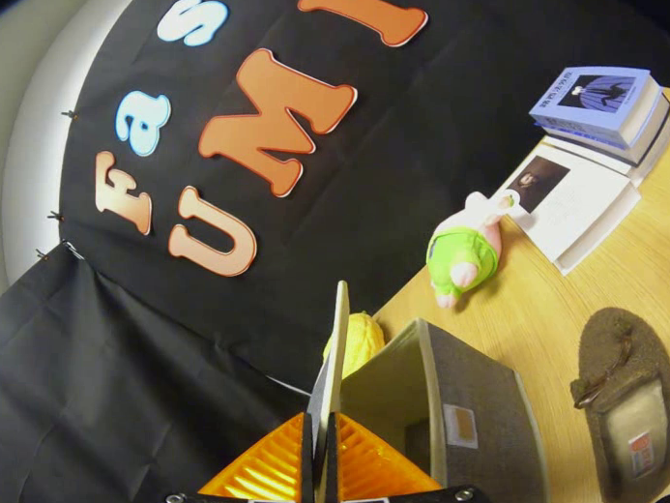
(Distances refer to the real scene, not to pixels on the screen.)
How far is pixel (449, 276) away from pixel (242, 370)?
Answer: 957 mm
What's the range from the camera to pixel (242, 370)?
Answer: 1095 mm
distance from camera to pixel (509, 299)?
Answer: 419 mm
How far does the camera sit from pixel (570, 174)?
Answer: 377 mm
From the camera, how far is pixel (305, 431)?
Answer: 115 mm
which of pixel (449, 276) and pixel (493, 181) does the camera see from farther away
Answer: pixel (493, 181)
